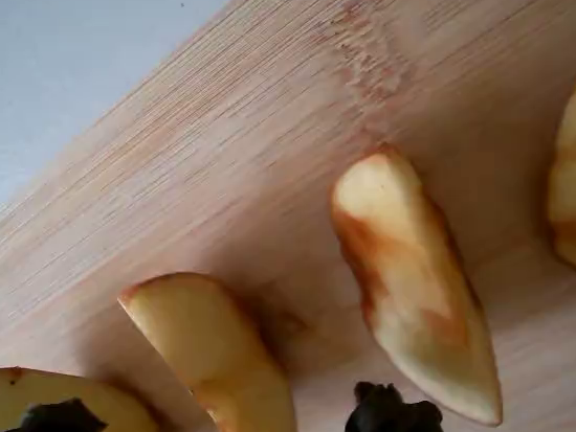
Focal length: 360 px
the cutting board at (221, 167) distance from lens: 111 millimetres
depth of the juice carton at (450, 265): Not found
